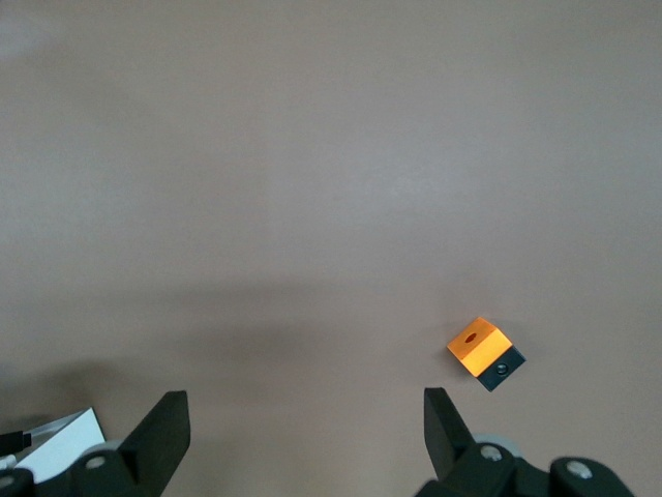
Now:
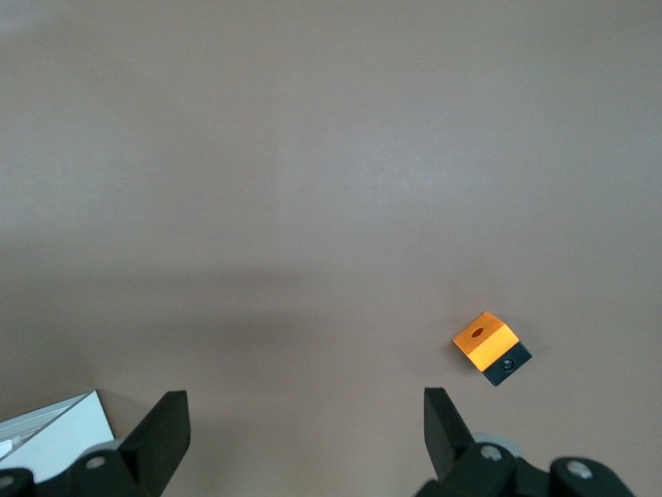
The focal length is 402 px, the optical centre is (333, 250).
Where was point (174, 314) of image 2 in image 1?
[168, 328]
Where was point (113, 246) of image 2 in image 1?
[107, 263]
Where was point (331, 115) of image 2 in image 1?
[319, 127]
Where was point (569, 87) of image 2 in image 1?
[551, 93]
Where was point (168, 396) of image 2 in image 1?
on the gripper
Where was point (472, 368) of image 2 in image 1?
[466, 373]
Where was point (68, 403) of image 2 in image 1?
[65, 420]
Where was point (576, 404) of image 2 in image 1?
[572, 406]
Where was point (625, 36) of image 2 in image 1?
[603, 43]
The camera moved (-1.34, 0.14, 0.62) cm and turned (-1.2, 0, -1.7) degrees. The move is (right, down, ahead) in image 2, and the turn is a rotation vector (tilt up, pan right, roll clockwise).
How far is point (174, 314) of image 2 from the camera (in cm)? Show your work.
In image 1: (168, 328)
Lens distortion: small
With the camera's turn undone = (168, 328) rotated by (1.2, 0, 1.7) degrees = (167, 314)
Disparity in x = 167 - 174 = -7 px, too small to triangulate
Depth ≈ 64.2 cm
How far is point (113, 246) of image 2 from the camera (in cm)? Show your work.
In image 1: (107, 263)
Lens distortion: small
With the camera's turn undone = (107, 263) rotated by (1.2, 0, 1.7) degrees = (107, 248)
Disparity in x = 107 - 113 = -6 px, too small to triangulate
Depth ≈ 63.1 cm
